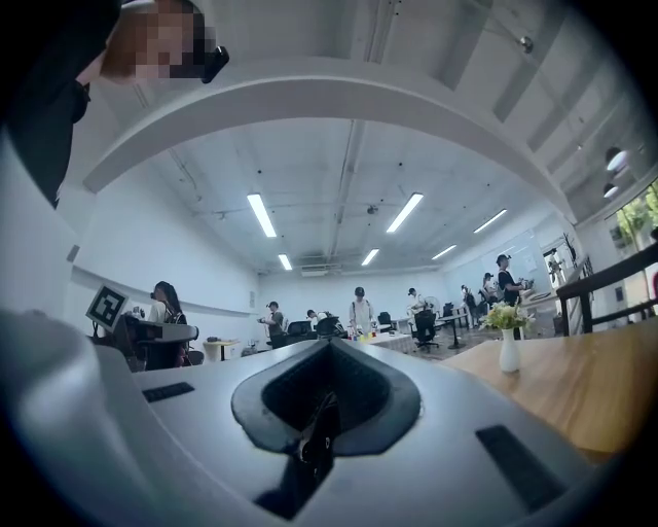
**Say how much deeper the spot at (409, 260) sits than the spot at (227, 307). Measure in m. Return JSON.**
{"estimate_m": 2.34}

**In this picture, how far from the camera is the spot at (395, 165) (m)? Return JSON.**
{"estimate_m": 2.60}

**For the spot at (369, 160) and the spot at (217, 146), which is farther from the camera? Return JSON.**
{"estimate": "spot at (369, 160)"}

